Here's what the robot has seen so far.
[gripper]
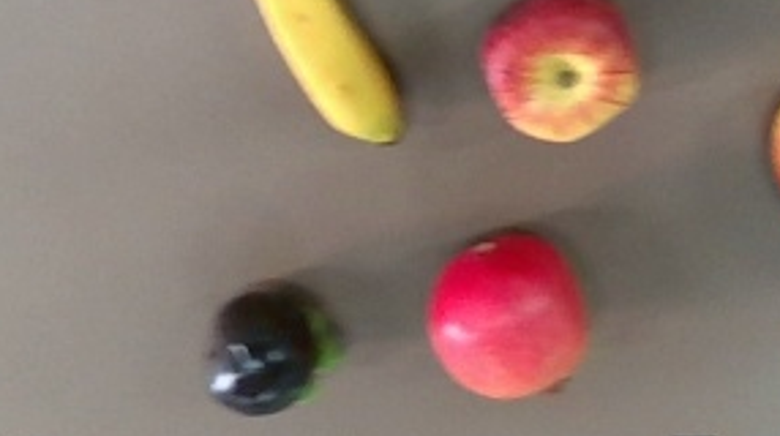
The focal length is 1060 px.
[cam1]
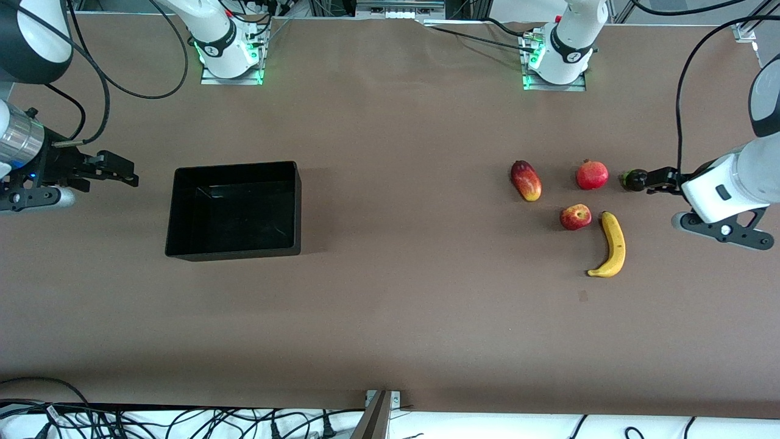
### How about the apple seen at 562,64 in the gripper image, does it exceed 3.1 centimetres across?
yes

